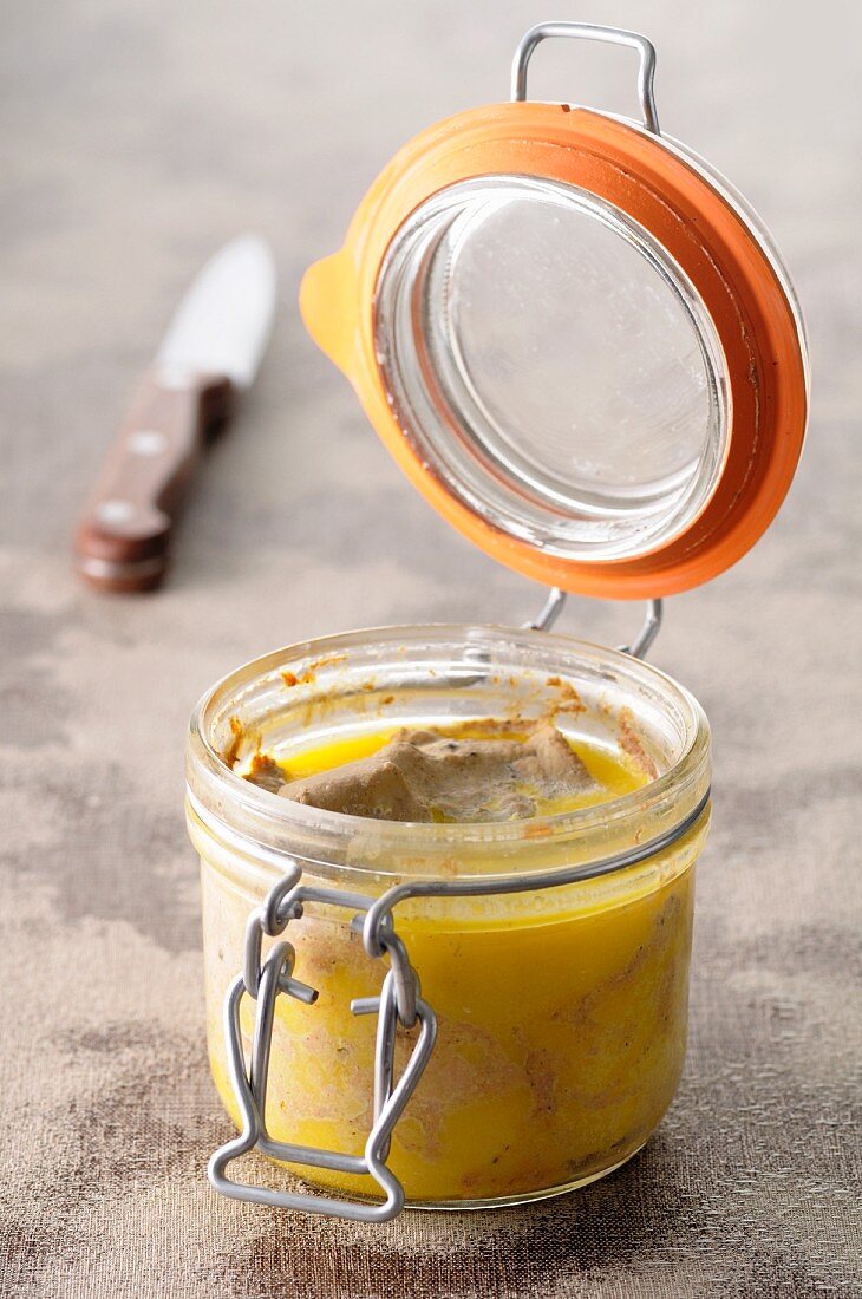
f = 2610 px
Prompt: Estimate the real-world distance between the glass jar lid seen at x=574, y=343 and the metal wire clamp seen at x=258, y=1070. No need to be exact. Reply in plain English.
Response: About 15 centimetres.

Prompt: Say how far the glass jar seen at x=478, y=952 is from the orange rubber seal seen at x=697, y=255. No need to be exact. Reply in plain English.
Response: I get 12 centimetres.

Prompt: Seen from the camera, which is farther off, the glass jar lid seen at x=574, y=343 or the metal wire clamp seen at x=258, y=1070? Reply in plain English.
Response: The glass jar lid is deeper.

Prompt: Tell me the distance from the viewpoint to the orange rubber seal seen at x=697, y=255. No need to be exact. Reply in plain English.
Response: The orange rubber seal seen at x=697, y=255 sits about 43 centimetres away.

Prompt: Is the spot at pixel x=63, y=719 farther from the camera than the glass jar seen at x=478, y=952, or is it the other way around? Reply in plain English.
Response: The spot at pixel x=63, y=719 is the more distant one.

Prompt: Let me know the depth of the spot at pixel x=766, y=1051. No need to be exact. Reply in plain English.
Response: Its depth is about 47 centimetres.

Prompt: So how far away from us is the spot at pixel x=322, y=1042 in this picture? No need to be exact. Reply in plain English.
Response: 41 centimetres from the camera.

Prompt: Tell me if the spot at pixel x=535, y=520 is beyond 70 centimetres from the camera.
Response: No.

